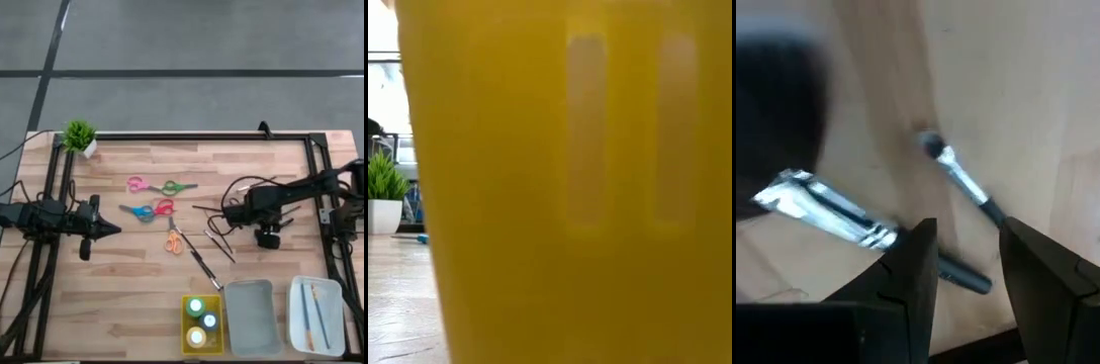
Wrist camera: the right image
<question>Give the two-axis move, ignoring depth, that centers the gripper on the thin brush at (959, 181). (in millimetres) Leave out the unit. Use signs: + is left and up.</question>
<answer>(5, 11)</answer>
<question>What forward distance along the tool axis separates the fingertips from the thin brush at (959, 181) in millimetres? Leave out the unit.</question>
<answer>24</answer>
